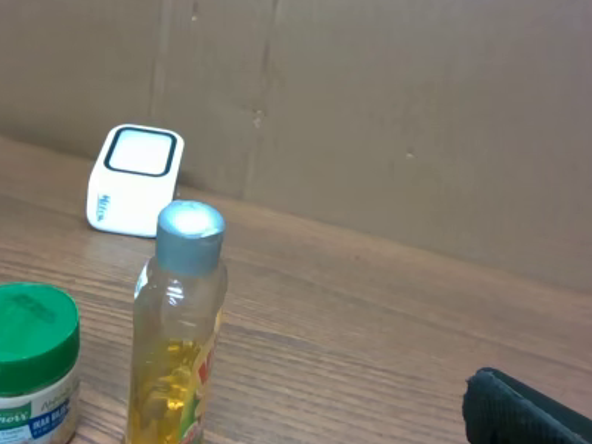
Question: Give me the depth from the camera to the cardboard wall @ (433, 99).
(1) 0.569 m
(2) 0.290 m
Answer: 1

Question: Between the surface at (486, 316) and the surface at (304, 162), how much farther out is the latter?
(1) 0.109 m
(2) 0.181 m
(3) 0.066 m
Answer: 1

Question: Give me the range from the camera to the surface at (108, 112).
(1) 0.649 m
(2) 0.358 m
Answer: 1

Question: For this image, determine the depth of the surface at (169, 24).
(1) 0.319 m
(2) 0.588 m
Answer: 2

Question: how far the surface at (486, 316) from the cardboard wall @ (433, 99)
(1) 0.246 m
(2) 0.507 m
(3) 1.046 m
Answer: 1

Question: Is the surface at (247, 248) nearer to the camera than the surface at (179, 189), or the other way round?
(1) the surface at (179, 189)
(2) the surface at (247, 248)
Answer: 2

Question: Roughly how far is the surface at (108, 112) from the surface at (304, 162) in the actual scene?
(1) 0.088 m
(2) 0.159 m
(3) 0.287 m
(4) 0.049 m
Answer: 3

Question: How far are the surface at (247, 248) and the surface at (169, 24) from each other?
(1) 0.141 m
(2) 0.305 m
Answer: 2

